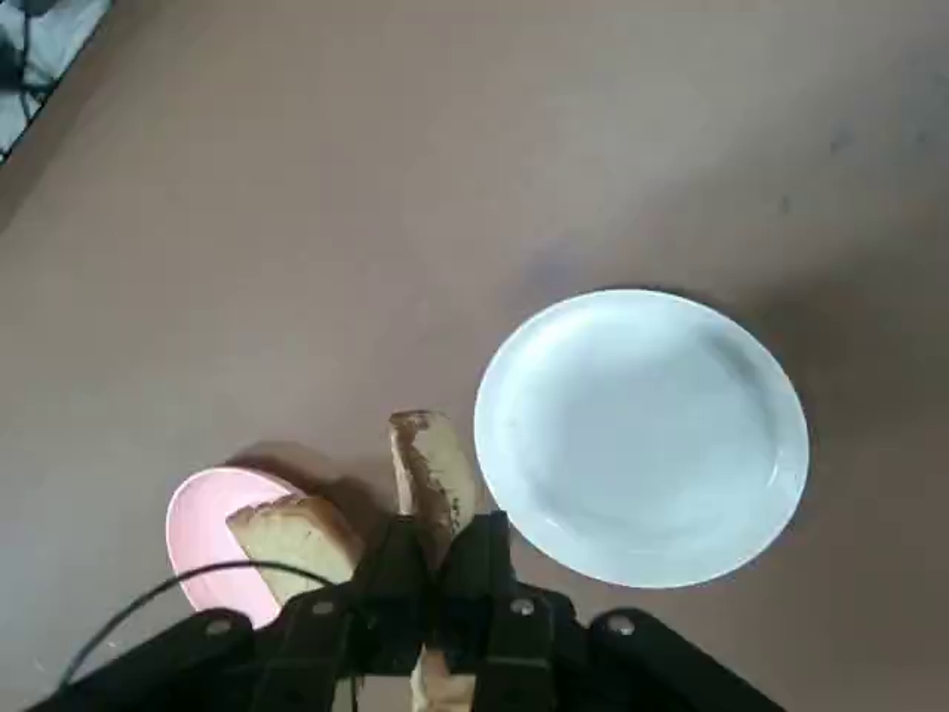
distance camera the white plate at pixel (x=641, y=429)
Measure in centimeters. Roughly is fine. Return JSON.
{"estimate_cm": 34}
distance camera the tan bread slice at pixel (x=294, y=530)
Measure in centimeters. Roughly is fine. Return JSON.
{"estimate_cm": 40}
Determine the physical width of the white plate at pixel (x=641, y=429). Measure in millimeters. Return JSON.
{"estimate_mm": 184}
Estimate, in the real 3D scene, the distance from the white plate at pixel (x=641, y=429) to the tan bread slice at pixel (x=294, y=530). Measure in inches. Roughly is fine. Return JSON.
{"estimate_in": 10}
